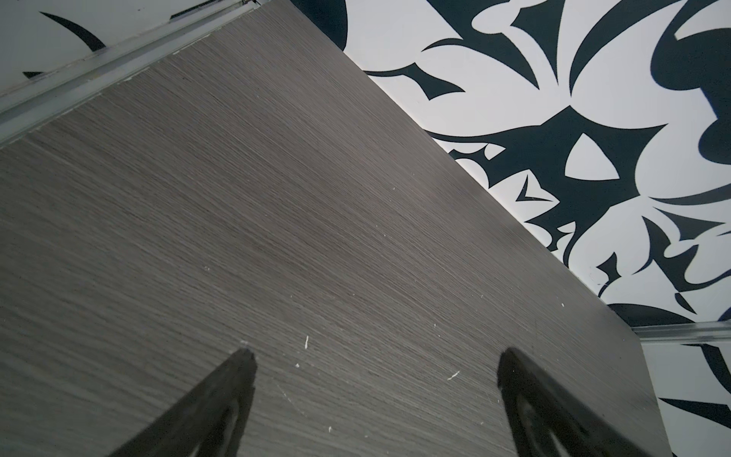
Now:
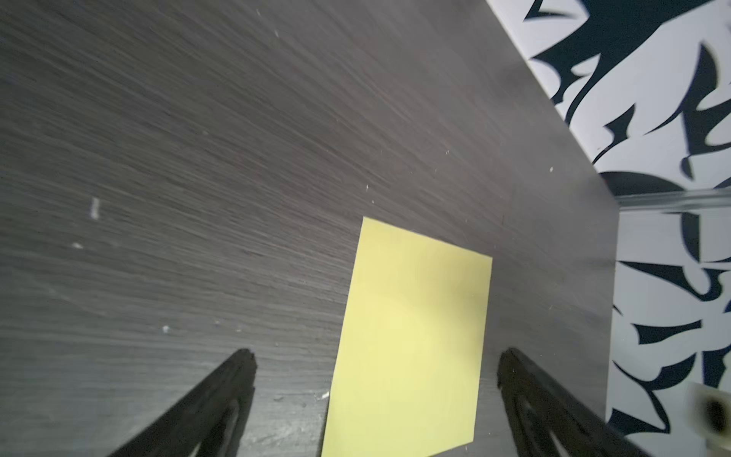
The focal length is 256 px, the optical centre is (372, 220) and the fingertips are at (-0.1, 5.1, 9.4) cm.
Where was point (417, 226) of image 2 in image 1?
[469, 355]
